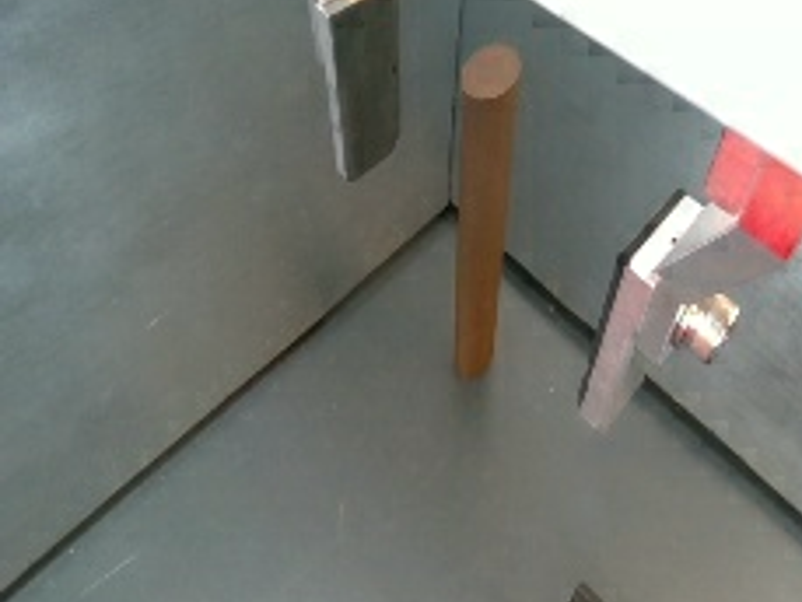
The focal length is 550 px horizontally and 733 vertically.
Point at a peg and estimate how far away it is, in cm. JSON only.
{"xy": [485, 215], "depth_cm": 26.4}
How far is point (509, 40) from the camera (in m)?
0.388
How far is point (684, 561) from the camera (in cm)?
29.4
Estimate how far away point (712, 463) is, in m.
0.321
